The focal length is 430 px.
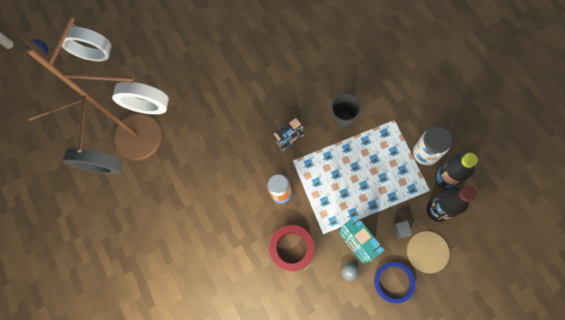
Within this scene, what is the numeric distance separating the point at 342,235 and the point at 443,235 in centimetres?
25.5

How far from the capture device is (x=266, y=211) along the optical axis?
1.124 metres

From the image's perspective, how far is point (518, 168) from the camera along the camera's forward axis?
43.48 inches

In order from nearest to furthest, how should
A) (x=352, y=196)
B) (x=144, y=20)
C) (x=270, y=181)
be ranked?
1. (x=270, y=181)
2. (x=352, y=196)
3. (x=144, y=20)

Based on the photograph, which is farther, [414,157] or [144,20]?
[144,20]

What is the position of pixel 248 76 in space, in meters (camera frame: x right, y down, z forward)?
(-0.096, -0.240, 1.232)

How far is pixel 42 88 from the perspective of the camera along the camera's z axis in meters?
1.272

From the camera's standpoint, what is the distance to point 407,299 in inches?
40.11

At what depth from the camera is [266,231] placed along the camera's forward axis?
3.643 ft

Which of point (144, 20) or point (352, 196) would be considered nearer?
point (352, 196)

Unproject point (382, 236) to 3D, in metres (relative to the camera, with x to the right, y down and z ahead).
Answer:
(0.253, 0.193, 1.085)

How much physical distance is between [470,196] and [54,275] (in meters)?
1.032

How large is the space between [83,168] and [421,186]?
32.00 inches

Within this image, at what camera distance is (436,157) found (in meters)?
1.048

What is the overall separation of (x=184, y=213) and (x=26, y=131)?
53.6 centimetres

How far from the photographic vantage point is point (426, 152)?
103.9cm

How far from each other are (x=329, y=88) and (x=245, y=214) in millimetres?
419

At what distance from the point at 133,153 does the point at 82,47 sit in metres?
0.360

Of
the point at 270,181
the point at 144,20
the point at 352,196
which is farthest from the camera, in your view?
the point at 144,20

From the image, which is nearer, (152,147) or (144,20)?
(152,147)

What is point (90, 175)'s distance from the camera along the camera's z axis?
1188mm

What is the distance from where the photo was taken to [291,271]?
103.6 centimetres

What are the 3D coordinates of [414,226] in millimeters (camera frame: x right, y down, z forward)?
(333, 168, 1086)
